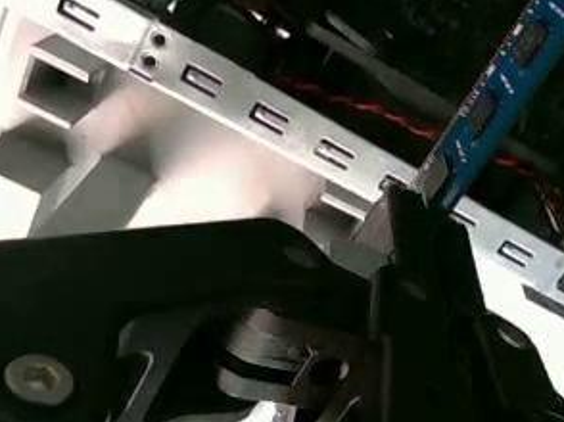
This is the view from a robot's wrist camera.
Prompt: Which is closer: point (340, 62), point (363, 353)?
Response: point (363, 353)

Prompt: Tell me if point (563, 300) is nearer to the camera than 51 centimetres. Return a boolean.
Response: true

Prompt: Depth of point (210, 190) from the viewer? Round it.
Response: 43 centimetres

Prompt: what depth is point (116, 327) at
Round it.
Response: 9 centimetres

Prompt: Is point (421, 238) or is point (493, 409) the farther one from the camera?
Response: point (421, 238)

